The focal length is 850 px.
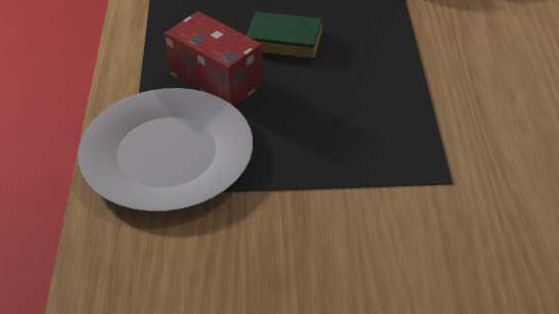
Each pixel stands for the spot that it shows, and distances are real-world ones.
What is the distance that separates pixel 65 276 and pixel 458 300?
1.432 ft

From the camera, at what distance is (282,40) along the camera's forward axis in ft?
3.97

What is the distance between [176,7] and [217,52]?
234 mm

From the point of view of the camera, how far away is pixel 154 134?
1106 mm

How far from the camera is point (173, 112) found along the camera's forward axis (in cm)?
113.2

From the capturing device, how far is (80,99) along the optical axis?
2329 mm

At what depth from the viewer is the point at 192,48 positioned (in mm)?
1124

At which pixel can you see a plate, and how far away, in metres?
(165, 149), 1.087 metres

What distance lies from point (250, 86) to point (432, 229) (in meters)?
0.32

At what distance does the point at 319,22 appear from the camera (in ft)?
4.06

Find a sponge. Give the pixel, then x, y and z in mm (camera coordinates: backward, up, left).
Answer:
(286, 33), at (-1221, 177, -10)

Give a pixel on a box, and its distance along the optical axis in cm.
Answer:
(214,58), 110.7 cm

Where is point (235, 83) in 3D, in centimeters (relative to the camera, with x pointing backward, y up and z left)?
(-112.4, 9.7, 5.8)

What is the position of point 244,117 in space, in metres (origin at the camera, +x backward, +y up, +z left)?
(-1.111, 0.051, 0.046)

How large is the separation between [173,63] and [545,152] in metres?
0.51

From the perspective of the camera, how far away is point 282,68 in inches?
47.43

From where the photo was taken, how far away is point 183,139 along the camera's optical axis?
3.607 feet
